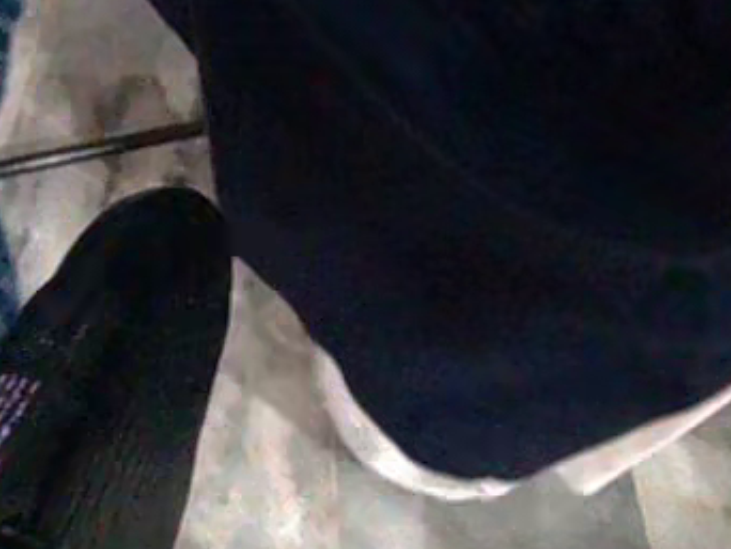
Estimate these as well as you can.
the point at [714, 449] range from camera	33.3 inches
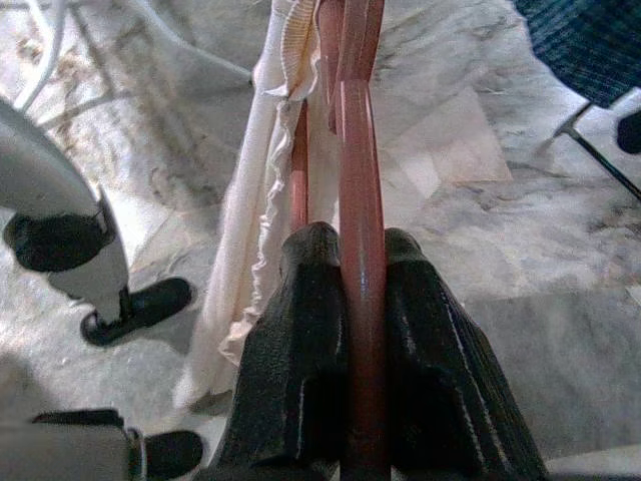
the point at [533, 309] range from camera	33.5 inches
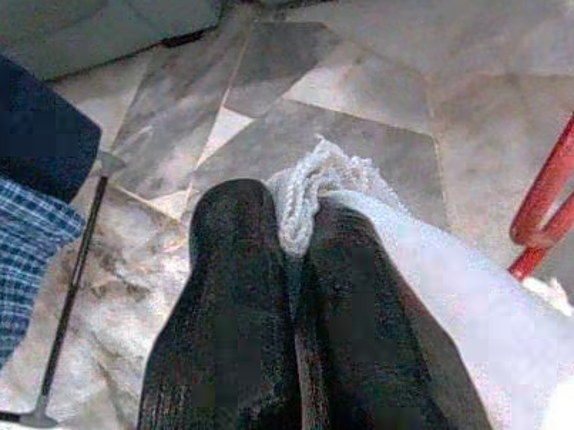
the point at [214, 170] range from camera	42.4 inches
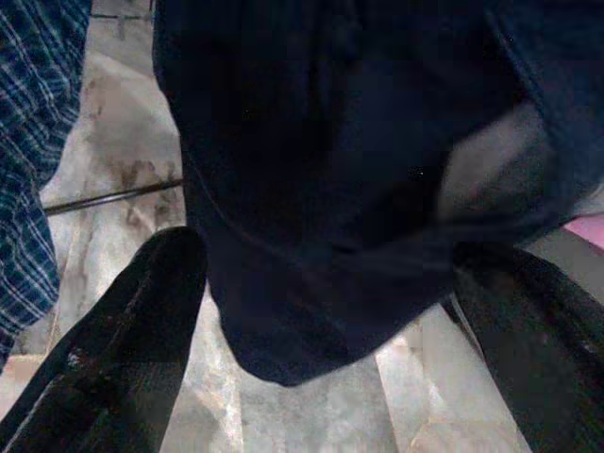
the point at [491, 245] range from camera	3.6 inches
